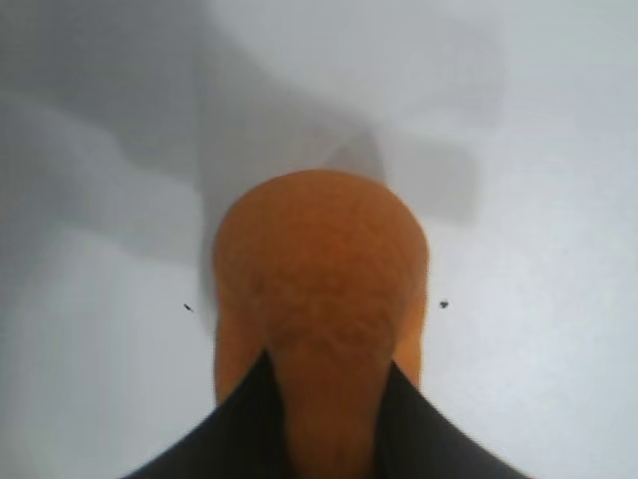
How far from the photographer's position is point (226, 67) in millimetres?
154

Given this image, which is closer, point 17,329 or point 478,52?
point 478,52

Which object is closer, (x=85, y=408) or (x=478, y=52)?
(x=478, y=52)

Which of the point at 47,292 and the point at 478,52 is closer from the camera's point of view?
the point at 478,52

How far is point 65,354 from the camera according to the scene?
0.18 m

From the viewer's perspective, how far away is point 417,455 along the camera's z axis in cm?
6.9

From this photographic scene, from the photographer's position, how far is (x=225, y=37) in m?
0.15

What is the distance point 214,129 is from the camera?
15.9cm

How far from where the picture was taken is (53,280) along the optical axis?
0.578ft

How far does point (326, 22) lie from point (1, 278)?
0.14 metres

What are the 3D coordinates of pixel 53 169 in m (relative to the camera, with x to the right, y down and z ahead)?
(-0.087, -0.019, 0.167)

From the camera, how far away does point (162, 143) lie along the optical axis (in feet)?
0.53

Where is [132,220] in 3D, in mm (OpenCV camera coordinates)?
(-62, -3, 168)

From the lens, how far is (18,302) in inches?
7.06

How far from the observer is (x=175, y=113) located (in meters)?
0.16

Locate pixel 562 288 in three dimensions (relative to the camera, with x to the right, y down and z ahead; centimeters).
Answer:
(7.5, 1.9, 16.1)

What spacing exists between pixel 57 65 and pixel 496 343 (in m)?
0.16

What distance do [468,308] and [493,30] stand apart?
0.277 feet

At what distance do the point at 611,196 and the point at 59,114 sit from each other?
17.0 cm

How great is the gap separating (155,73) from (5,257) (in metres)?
0.08

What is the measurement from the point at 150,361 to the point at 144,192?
0.198ft
